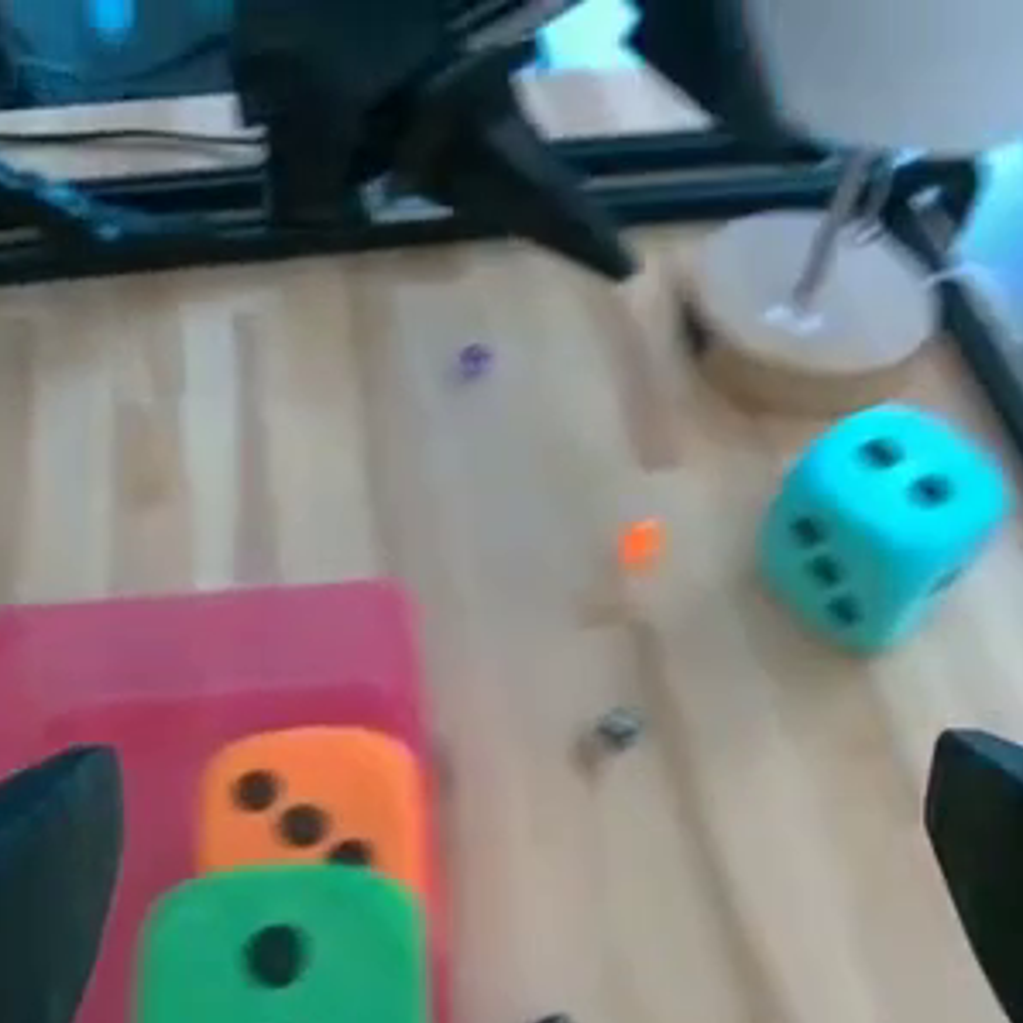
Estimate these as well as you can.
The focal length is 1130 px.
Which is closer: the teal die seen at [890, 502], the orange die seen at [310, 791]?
The orange die is nearer.
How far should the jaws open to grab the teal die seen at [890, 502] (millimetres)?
The teal die seen at [890, 502]: about 109 millimetres.
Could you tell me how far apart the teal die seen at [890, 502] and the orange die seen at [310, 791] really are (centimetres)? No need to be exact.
It's about 28 centimetres.
